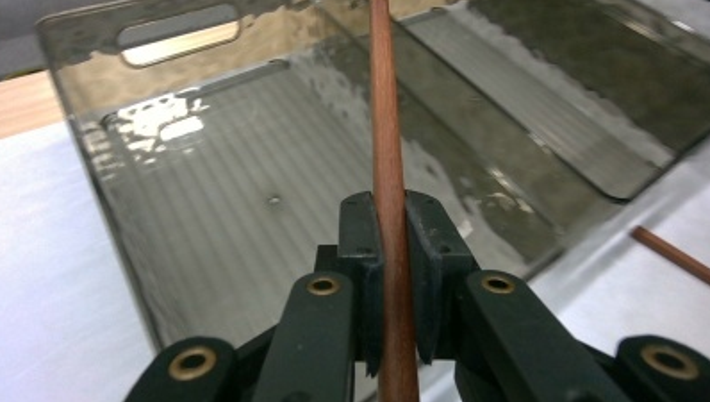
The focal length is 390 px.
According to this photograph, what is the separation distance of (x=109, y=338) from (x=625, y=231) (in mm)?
316

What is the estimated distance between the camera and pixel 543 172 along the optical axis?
0.643 feet

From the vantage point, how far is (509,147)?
0.207 m

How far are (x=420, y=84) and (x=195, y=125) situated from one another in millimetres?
162

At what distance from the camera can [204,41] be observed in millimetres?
287

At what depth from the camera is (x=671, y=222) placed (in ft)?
0.873

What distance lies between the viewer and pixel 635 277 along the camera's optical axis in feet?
0.783

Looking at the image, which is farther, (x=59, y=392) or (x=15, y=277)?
(x=15, y=277)

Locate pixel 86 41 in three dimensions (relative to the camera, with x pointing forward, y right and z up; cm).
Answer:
(24.9, -17.5, 10.4)

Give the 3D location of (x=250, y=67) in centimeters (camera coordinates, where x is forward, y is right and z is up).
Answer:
(31.9, -8.6, 11.1)

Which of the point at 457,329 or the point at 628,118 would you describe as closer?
the point at 457,329

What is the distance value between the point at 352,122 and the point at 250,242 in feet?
0.361

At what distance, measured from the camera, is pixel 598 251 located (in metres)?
0.247

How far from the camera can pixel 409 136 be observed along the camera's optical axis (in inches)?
8.73

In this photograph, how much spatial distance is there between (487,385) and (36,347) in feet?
0.734

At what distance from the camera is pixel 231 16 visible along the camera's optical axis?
282mm

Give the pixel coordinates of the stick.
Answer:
(388, 161)

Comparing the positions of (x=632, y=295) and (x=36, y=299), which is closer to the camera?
(x=36, y=299)
